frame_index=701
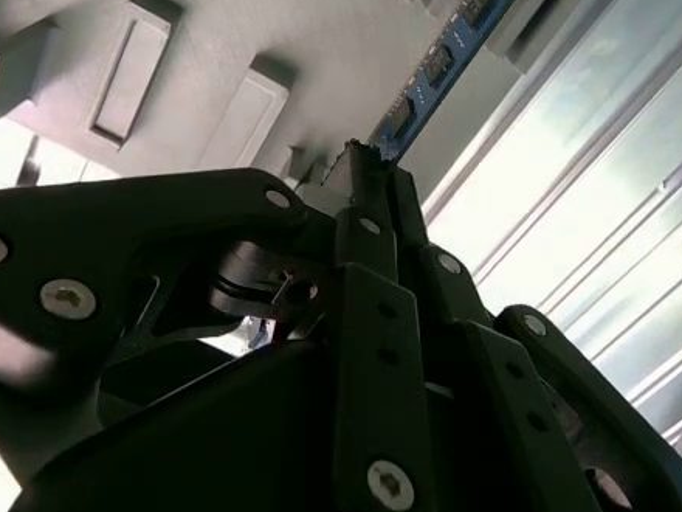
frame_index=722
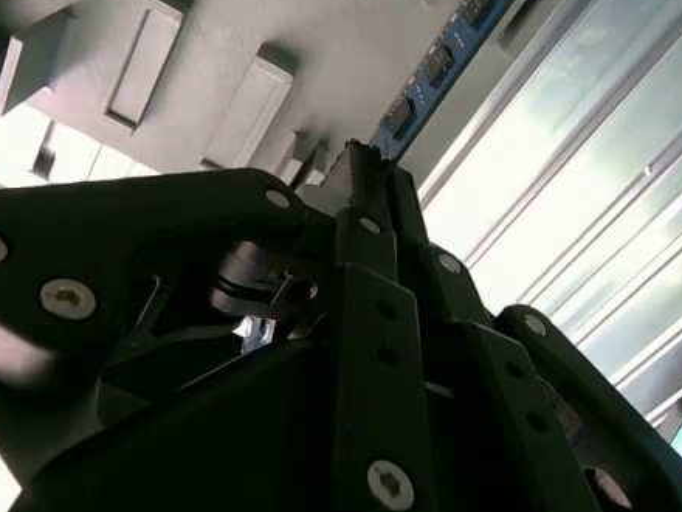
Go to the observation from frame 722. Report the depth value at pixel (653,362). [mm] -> Pixel (653,362) sits 338 mm from the camera.
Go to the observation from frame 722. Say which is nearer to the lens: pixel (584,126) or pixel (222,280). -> Measured from the camera, the closer of pixel (584,126) and pixel (222,280) is pixel (222,280).
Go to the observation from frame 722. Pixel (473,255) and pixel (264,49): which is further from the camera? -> Of the two, pixel (473,255) and pixel (264,49), the farther is pixel (473,255).
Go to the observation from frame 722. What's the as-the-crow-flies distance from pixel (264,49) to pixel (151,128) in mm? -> A string stretched from pixel (264,49) to pixel (151,128) would measure 62 mm.
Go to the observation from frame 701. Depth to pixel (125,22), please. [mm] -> The distance between the camera and pixel (125,22) comes out to 211 mm.
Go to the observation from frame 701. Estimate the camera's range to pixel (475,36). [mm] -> In camera coordinates, pixel (475,36) has a depth of 149 mm.
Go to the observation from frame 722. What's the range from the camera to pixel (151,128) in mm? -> The distance from the camera to pixel (151,128) is 263 mm.
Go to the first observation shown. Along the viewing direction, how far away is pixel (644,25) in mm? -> The camera sees pixel (644,25) at a depth of 224 mm.
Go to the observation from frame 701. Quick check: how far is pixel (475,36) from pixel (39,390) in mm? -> The actual distance between pixel (475,36) and pixel (39,390) is close to 125 mm.
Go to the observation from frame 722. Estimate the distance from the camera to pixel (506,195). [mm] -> Pixel (506,195) appears at a camera distance of 284 mm.
